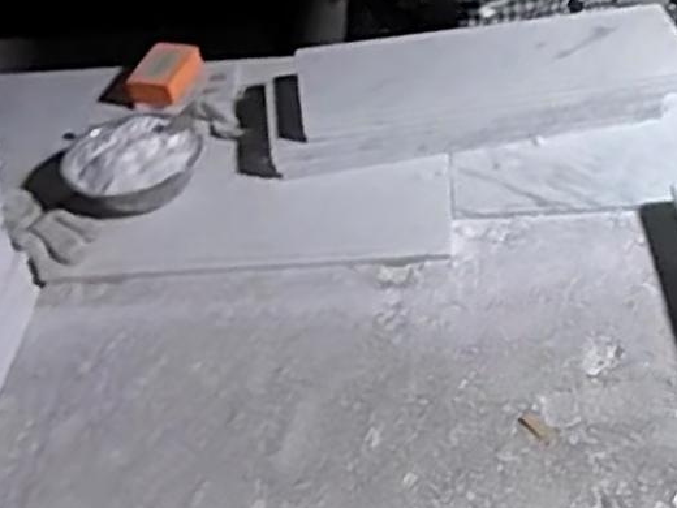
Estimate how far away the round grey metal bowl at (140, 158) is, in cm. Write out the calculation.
Opposite edges: (58, 164), (195, 164)
Real span: about 15.2 cm
Span in the image = 195 - 58 = 137 px
Focal length: about 910 px
Distance = focal length * real span / span in the image = 910 * 15.2 / 137 = 101.0 cm
